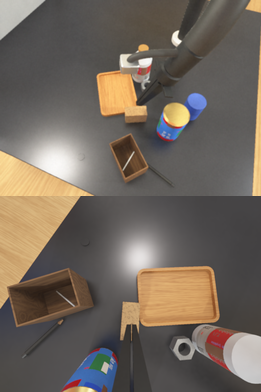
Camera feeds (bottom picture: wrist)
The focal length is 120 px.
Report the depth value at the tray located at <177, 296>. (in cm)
25.2 cm
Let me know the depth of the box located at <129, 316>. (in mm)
197 mm
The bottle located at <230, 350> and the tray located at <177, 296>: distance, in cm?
12.4 cm
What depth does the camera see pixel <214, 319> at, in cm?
24.2 cm
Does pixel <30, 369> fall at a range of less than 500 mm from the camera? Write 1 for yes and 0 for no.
1
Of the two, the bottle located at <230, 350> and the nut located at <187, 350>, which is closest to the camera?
the bottle
